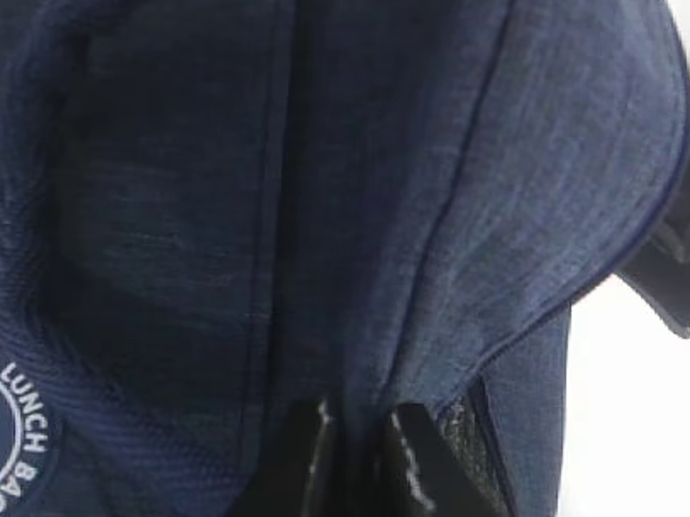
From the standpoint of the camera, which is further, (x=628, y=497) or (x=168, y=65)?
(x=628, y=497)

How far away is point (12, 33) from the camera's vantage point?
13.7 cm

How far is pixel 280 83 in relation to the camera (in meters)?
0.141

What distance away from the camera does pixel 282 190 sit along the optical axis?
14.1 cm

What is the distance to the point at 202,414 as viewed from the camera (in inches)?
5.43

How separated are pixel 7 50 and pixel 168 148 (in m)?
0.030

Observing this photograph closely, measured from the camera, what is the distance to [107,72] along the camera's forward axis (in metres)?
0.138

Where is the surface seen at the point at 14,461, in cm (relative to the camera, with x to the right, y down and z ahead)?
(-5.3, 3.2, 13.4)

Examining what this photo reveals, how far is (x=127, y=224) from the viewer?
0.455 ft

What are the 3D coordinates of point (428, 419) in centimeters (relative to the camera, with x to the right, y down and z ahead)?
(1.1, 2.1, 11.1)

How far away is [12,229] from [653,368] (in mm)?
387

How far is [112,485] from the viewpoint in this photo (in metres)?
0.136

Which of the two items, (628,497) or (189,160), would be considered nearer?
(189,160)

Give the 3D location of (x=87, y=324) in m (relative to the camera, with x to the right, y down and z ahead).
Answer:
(-0.042, 0.011, 0.138)

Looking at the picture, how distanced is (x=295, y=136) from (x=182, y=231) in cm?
2.5

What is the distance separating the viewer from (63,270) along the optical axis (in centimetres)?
13.8

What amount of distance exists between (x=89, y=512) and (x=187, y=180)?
5.6 centimetres

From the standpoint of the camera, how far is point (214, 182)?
0.459 ft

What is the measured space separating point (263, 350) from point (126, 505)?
0.033 metres
